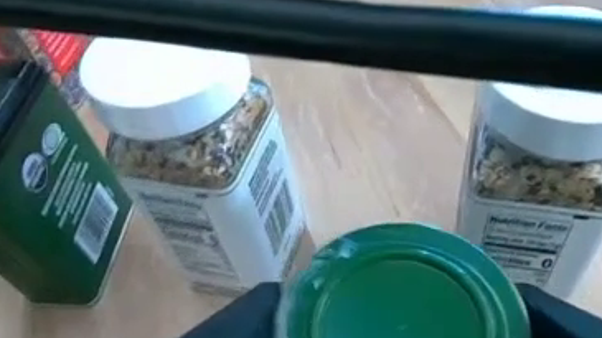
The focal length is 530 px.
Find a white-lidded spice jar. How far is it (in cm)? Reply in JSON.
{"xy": [182, 103], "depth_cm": 13.6}
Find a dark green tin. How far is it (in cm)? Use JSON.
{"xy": [2, 170], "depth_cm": 17.1}
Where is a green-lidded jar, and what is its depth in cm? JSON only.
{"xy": [401, 319], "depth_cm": 8.6}
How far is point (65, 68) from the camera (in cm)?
28.4
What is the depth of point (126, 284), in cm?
22.9
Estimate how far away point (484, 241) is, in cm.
16.4
